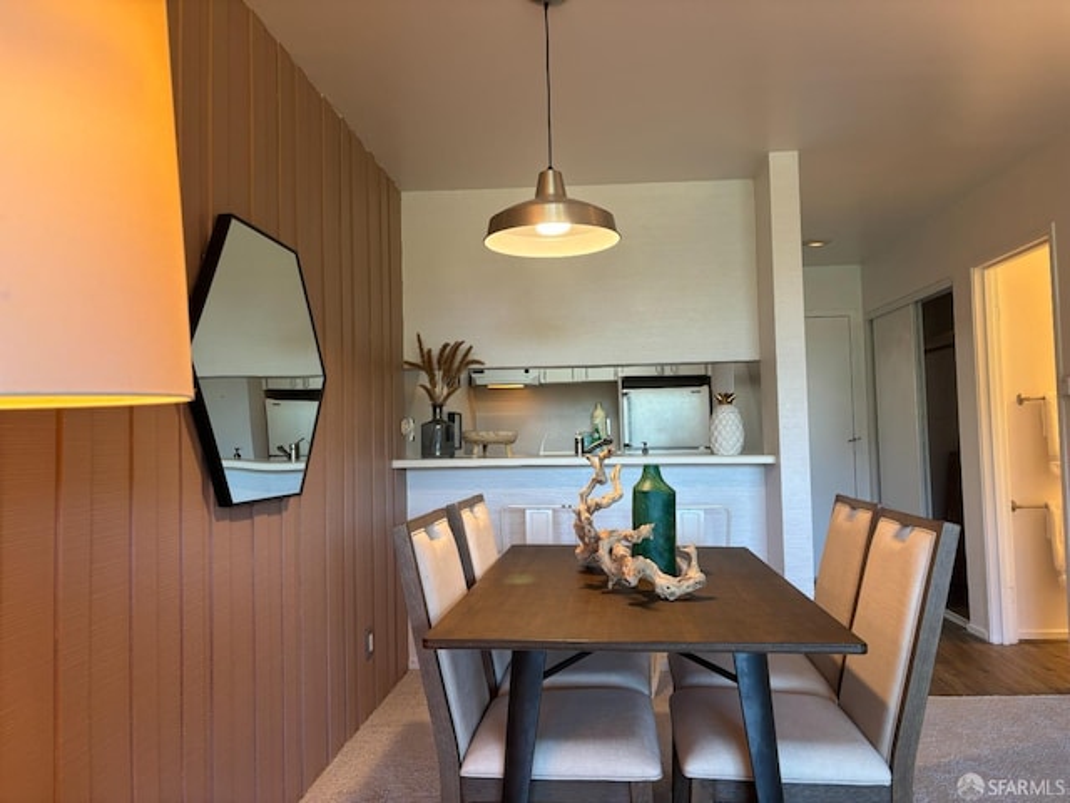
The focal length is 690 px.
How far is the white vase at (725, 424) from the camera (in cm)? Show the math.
Opposite edges: (727, 391), (727, 456)
True size ≈ 32.6 cm
Apparent size = 456 - 391 = 65 px
Depth = focal length · true size / apparent size = 690 · 32.6 / 65 = 346.1 cm
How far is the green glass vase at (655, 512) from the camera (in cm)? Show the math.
Opposite edges: (657, 464), (660, 569)
True size ≈ 29.5 cm
Apparent size = √((660 - 657)² + (569 - 464)²) = 105 px
Depth = focal length · true size / apparent size = 690 · 29.5 / 105 = 193.9 cm
